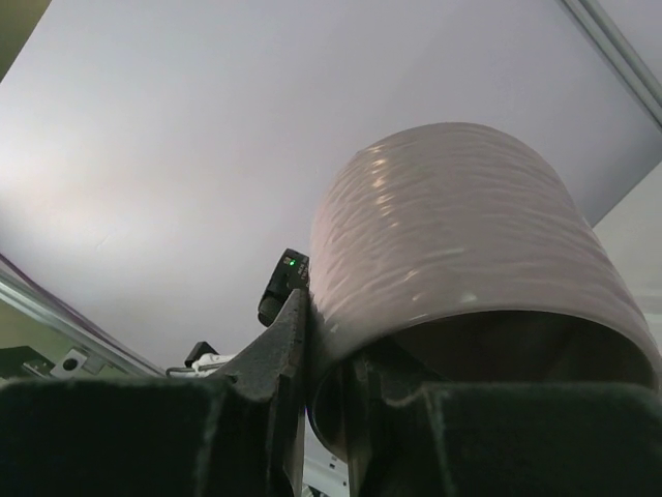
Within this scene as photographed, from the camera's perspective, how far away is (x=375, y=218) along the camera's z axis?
0.116 metres

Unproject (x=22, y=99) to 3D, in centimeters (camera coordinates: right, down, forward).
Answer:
(-51.1, -24.3, 65.5)

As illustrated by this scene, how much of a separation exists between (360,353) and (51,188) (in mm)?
802

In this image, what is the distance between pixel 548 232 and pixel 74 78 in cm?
77.7

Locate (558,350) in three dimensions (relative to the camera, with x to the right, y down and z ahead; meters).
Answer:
(0.080, 0.036, 0.143)

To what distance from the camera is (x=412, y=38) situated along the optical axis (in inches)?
26.59

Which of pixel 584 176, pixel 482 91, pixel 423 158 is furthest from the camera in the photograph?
pixel 584 176

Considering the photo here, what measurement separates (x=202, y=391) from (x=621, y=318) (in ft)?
0.308

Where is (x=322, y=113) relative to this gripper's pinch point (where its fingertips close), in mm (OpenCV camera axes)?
(-19, -251, 550)

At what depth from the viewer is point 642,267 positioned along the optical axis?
0.607m

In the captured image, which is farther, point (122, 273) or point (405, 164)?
point (122, 273)

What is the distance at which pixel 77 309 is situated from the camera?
0.775m

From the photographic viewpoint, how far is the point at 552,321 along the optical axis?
148 millimetres

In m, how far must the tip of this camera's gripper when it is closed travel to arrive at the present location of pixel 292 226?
0.615

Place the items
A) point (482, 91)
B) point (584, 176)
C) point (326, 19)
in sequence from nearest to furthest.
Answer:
point (326, 19), point (482, 91), point (584, 176)

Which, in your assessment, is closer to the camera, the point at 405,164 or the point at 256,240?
the point at 405,164

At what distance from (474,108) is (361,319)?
722 millimetres

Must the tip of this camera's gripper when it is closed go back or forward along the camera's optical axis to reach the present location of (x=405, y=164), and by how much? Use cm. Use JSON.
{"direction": "back", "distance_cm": 2.0}

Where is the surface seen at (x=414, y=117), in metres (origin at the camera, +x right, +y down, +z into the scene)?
(0.142, -0.232, 0.716)

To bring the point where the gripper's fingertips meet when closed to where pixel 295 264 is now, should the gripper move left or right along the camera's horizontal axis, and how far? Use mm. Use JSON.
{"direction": "left", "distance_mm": 28}

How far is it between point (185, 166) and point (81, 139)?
6.94 inches

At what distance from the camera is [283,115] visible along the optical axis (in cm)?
69.5

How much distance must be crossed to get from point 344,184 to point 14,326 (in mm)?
898

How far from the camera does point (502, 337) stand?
16.1 centimetres

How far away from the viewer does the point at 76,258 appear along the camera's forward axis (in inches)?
29.27

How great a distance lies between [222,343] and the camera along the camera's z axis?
822 mm

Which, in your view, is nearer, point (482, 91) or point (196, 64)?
point (196, 64)
